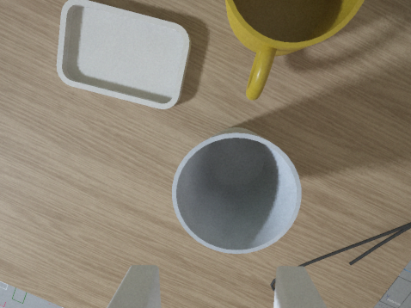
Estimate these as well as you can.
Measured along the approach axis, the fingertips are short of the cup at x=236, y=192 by 18.4 cm.
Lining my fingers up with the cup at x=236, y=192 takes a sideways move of 1.8 cm right.
